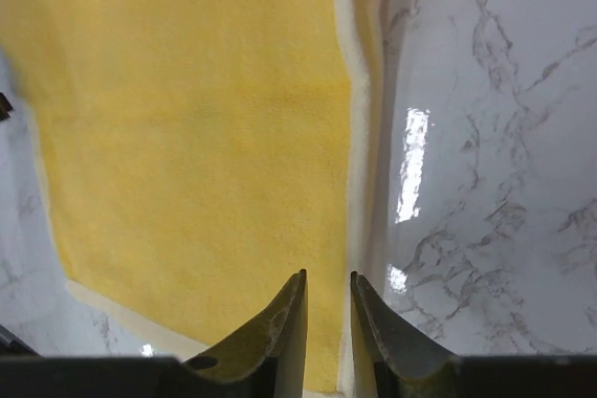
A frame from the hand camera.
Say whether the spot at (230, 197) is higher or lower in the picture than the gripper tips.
Higher

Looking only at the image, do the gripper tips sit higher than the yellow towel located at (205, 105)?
No

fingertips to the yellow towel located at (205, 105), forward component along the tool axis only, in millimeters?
82 mm

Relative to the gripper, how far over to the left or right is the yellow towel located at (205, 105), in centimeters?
Left by 5.6 cm

